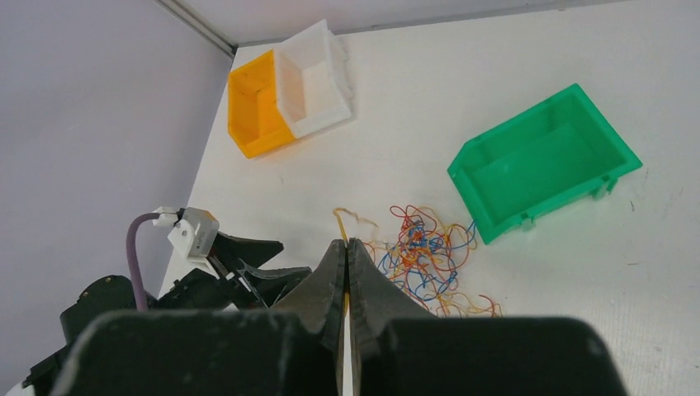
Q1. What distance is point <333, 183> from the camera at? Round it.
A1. 0.63 m

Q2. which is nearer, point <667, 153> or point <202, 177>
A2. point <667, 153>

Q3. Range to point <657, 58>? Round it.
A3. 0.44 m

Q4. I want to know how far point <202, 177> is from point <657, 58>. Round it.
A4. 0.81 m

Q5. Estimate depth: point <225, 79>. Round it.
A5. 0.93 m

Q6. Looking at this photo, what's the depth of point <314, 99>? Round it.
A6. 0.70 m

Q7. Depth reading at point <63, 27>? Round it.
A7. 0.63 m

